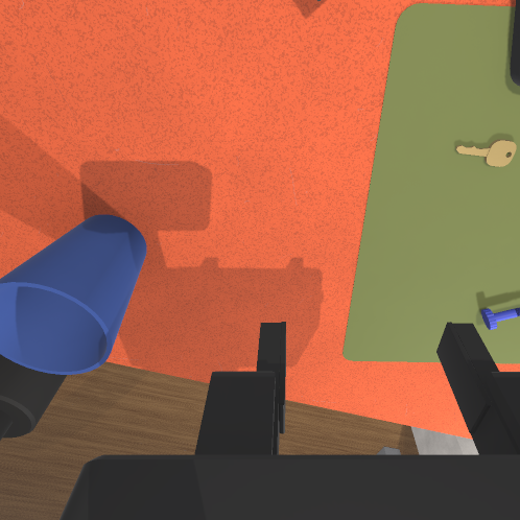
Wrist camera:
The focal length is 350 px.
**Question:** Determine how far the end effector tips are from the key @ [493, 151]. [inches]
**Answer:** 8.0 in

**Question:** Could you work out how far sideways the hand needs to shift to line up with the bolt @ [512, 312]? [inches]
**Answer:** 7.0 in to the right

**Question:** For alignment with the cup @ [83, 277], what lateral step should the arm take? [inches]
**Answer:** 5.9 in to the left

**Question:** how far ahead along the gripper direction is the cup @ [83, 277]
[inches]
**Answer:** 3.3 in

**Question:** Tool tip moves 2 in along its heading. Still short of the bolt @ [512, 312] afterwards? Return a boolean.
**Answer:** true

**Question:** State whether pixel [222, 181] appears left or right of the gripper.
**Answer:** left

**Question:** Is pixel [491, 118] left or right of the gripper, and by how much? [inches]
**Answer:** 4.4 in to the right

